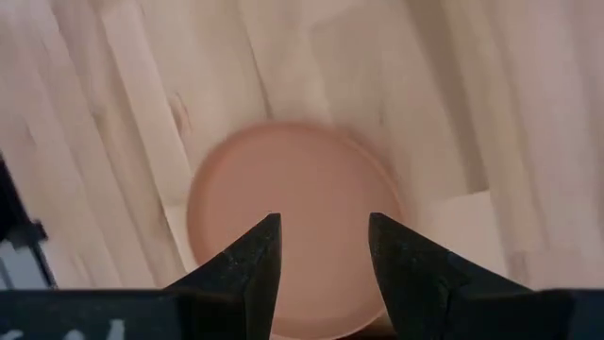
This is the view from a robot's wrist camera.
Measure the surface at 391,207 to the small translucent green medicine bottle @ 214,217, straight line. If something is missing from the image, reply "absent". absent
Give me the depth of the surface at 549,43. Around 8.0 in
